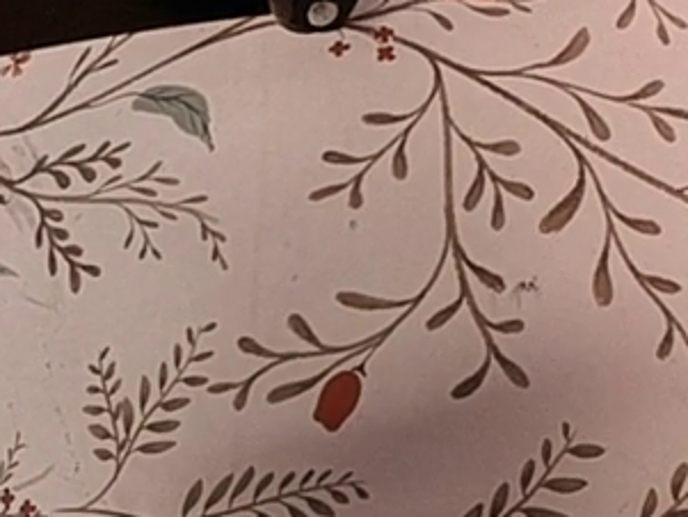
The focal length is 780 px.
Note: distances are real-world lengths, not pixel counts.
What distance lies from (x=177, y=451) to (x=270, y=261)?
0.041 metres

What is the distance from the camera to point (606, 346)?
4.94 inches

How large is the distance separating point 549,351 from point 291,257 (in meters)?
0.052

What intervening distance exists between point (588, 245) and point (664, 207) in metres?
0.016

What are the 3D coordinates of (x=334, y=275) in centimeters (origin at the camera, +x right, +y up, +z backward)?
(-0.2, -0.3, -14.5)

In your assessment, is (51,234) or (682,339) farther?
(51,234)

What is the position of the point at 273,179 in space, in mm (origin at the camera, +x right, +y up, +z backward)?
(-14, 16, -157)

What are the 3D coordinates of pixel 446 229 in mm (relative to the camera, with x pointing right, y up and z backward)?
(19, 5, -142)

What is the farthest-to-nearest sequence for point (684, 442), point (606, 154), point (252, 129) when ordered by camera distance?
point (252, 129)
point (606, 154)
point (684, 442)

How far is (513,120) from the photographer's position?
0.145m

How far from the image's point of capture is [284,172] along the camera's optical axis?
0.514ft

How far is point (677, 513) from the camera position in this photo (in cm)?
11.2

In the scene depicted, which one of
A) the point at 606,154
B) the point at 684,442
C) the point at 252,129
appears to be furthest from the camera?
the point at 252,129

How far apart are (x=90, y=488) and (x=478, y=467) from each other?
0.253ft

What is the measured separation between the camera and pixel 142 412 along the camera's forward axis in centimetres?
14.8

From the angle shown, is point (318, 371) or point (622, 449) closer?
point (622, 449)

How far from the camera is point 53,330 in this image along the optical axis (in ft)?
0.530

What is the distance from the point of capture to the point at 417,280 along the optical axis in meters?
0.140

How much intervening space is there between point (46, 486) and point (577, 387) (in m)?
0.107

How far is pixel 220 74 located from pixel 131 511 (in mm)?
96

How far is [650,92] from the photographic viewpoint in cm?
13.8

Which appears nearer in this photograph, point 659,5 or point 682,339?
point 682,339

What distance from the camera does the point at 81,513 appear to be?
144mm
